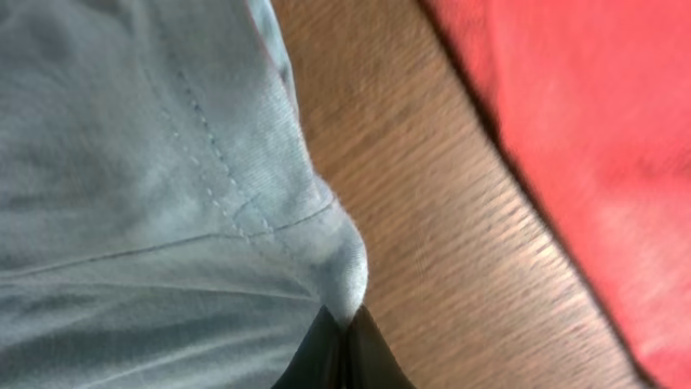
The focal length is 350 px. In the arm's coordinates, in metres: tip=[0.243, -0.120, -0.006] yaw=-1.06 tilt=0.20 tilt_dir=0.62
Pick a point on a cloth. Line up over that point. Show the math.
Cloth: at (184, 249)
Going straight down, the gripper lands at: (341, 314)
Offset right in the picture ≈ -0.043 m
Offset up in the picture ≈ 0.019 m
Picture right, in the arm's axes = (cos(yaw), sin(yaw)) = (cos(-1.06), sin(-1.06)) = (0.489, -0.872)
Picture up, in the arm's axes = (-sin(yaw), cos(yaw)) = (0.872, 0.489)
Move = offset right × picture right + offset up × picture up = -0.043 × (0.489, -0.872) + 0.019 × (0.872, 0.489) = (-0.004, 0.047) m
Goal = tip + move = (0.243, -0.120) + (-0.004, 0.047) = (0.239, -0.073) m
Distance to move = √((-0.004)² + 0.047²) = 0.047 m
Already lined up (within 0.02 m)? 0.047 ≥ 0.02, so no
